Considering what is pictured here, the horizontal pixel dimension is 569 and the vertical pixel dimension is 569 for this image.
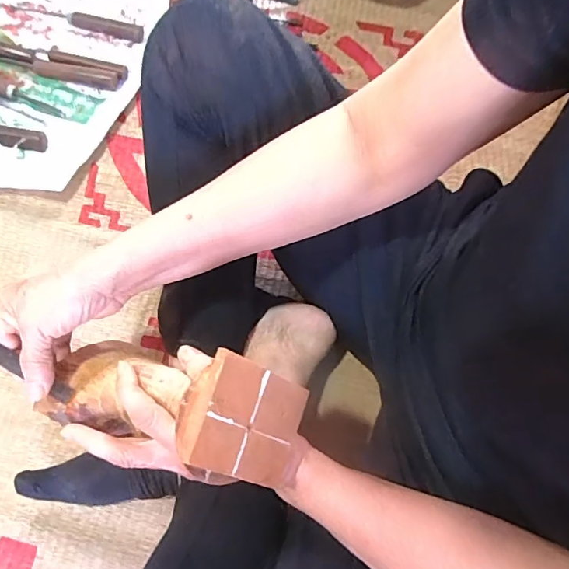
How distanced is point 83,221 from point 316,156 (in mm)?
332

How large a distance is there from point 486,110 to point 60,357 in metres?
0.336

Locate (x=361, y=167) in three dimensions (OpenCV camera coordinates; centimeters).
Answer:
(4.9, -7.7, 34.8)

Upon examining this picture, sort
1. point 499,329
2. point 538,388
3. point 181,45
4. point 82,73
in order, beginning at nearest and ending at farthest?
point 538,388, point 499,329, point 181,45, point 82,73

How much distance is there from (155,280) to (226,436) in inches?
5.64

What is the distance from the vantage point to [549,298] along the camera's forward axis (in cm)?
25.3

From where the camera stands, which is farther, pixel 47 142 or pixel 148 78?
pixel 47 142

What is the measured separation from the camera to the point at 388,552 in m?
0.307

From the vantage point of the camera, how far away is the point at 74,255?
528 mm

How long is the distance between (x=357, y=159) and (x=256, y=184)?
7.0 centimetres

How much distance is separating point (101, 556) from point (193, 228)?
332 millimetres

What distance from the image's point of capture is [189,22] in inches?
15.36

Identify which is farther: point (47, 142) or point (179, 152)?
point (47, 142)

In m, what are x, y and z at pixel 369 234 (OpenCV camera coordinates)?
(0.071, -0.041, 0.446)

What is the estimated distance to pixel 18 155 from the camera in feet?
1.829

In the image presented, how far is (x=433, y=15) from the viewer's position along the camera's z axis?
0.740m

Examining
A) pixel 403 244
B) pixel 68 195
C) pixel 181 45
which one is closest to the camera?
pixel 181 45

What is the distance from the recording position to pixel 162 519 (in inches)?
17.43

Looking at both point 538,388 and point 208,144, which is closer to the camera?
point 538,388

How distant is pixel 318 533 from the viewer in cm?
33.3

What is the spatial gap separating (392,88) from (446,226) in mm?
158

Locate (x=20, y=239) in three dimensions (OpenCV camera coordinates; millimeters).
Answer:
(-311, -52, 525)

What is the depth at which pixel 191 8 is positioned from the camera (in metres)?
0.395
